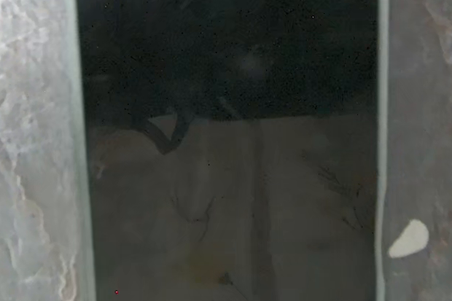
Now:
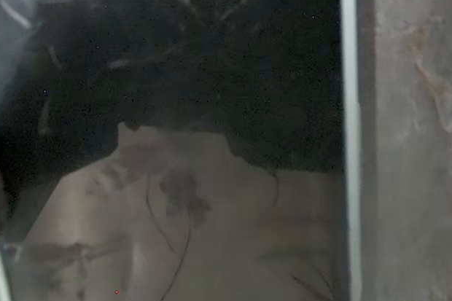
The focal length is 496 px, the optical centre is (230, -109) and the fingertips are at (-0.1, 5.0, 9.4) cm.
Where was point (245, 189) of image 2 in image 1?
[297, 108]
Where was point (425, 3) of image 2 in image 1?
out of view
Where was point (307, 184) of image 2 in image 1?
[347, 104]
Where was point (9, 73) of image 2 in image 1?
[109, 4]
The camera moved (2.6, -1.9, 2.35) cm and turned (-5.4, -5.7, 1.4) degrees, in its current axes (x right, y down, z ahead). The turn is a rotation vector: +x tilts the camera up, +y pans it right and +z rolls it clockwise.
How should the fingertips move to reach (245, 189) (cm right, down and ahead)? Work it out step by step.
Same point in image 1: (297, 108)
Lens distortion: small
Without the rotation = (297, 108) rotated by (5.4, 5.7, -1.4) degrees = (349, 56)
Shift in y = 56 - 189 = -133 px
Pixels from centre = 56 - (-109) = 165 px
Depth = (focal length * move down - pixels from centre * move ahead) / shift = (496 * (-1.9) - 165 * 2.35) / (-133) = (-942.4 - 387.75) / (-133) = -1330.15 / (-133) = 10.0 cm
Right of the camera: about 0.3 cm
Down from the camera: about 5.7 cm
Offset = (right, down, depth) - fingertips = (0.3, 5.7, 10.0) - (-0.1, 5.0, 9.4) = (0.4, 0.7, 0.6) cm
If I closed now, would that point be between the fingertips? yes
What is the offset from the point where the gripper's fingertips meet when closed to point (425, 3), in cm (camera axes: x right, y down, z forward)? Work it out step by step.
Same point in image 1: out of view, so can't triangulate
Depth by eye: about 10.1 cm
Right of the camera: about 4.0 cm
Down from the camera: about 2.1 cm
Offset = (right, down, depth) - fingertips = (4.0, 2.1, 10.1) - (-0.1, 5.0, 9.4) = (4.1, -2.9, 0.7) cm
If I closed now, would that point be between the fingertips? no
